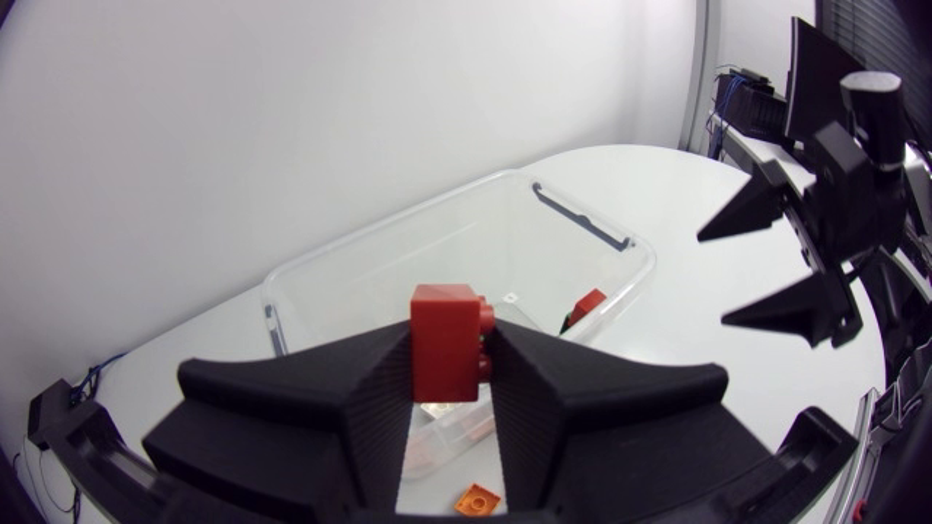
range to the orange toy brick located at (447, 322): 0.088 meters
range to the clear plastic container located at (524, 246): 0.372 meters
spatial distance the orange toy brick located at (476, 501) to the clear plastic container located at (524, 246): 0.276 meters
